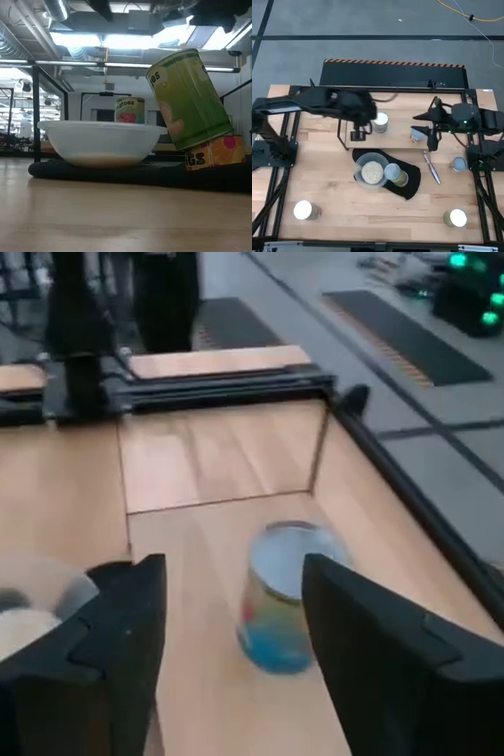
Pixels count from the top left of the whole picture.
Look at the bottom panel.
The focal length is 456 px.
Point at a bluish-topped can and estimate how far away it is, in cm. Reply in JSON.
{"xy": [283, 604], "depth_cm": 29.7}
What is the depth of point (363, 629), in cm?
7.7
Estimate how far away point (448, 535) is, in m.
0.50
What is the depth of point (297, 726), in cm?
31.6
